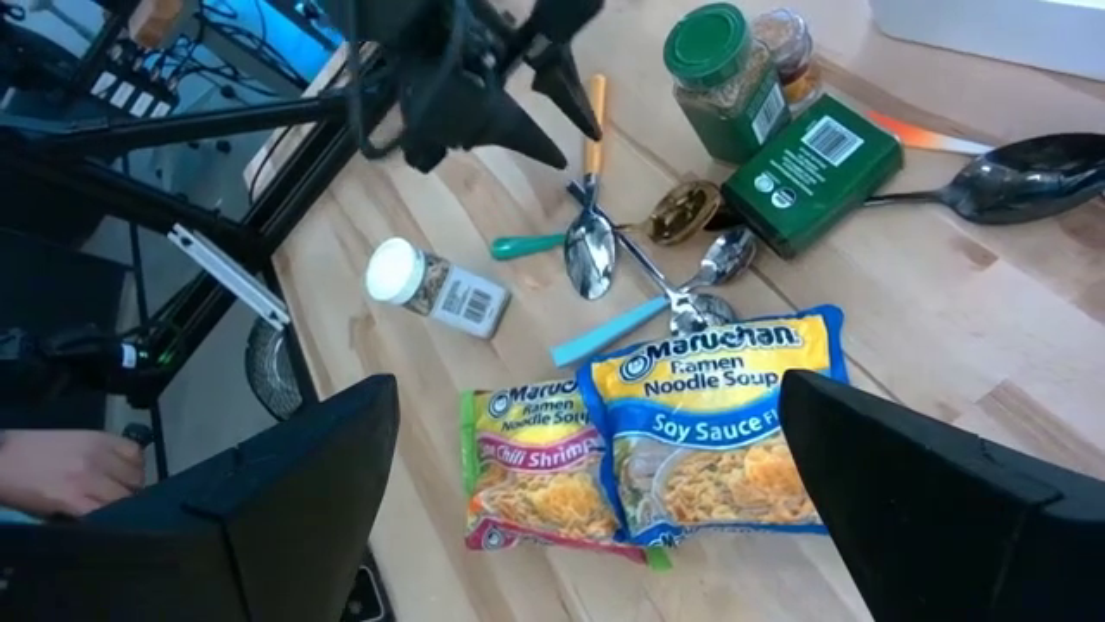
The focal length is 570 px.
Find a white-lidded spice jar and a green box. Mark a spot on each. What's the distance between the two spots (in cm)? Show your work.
White-lidded spice jar: at (411, 279), depth: about 36.6 cm
Green box: at (831, 158), depth: about 31.2 cm
Gap across the image: about 25.5 cm
Depth gap = 36.6 - 31.2 = 5.4 cm
Distance = sqrt(gap across the image^2 + depth gap^2) = sqrt(25.5^2 + 5.4^2) = 26.1 cm
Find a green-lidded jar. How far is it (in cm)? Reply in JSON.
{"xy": [719, 63], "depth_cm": 28.3}
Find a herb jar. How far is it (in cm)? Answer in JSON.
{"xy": [781, 28], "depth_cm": 32.3}
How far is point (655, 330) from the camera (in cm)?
37.5
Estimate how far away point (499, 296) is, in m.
0.435
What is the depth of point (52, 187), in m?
0.508
